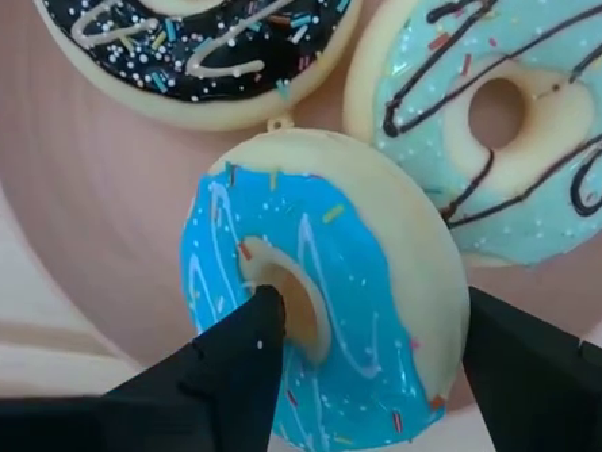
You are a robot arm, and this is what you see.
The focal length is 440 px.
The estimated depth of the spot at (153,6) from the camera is 0.105 m.
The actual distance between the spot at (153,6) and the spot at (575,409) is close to 0.116 m.
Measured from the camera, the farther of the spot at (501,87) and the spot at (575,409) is the spot at (501,87).
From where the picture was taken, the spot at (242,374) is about 0.072 m away.
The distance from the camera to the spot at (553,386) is 0.065 m.
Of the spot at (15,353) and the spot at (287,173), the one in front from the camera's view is the spot at (287,173).
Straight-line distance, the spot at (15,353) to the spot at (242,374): 0.138 m.
